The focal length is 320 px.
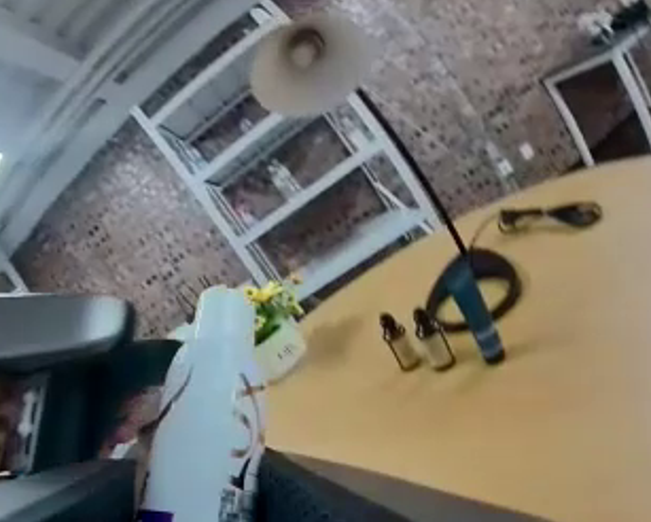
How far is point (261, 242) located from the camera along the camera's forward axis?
241.0 centimetres

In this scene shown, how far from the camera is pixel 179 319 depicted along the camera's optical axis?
2.464 m

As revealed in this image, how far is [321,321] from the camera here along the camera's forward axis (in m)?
0.779

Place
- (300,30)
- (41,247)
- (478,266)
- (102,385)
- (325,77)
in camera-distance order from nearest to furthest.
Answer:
1. (102,385)
2. (300,30)
3. (325,77)
4. (478,266)
5. (41,247)

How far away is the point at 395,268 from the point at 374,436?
510 mm

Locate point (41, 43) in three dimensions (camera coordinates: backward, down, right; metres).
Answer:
(-1.207, -1.387, -1.499)

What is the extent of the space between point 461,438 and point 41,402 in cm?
35.4

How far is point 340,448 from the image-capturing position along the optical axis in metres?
0.360

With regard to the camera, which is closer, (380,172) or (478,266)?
(478,266)

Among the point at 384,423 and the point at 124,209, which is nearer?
the point at 384,423

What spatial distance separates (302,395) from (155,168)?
236.9 cm

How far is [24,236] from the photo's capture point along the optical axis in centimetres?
219.7

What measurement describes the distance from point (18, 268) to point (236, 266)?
94.52 inches

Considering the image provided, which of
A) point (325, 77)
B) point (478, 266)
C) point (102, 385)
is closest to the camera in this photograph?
point (102, 385)

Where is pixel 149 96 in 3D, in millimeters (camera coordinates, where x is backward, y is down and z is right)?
(-2157, -1365, -1285)

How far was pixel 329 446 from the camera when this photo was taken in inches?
14.59

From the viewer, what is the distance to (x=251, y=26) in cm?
215.5

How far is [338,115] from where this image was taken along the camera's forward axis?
2272 mm

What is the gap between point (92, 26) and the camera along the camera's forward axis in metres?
1.700

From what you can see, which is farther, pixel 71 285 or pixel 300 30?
pixel 71 285

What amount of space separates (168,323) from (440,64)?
9.703 ft

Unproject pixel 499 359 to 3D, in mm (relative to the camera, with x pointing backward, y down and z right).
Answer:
(-364, 105, 203)

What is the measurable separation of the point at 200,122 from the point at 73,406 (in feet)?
7.670
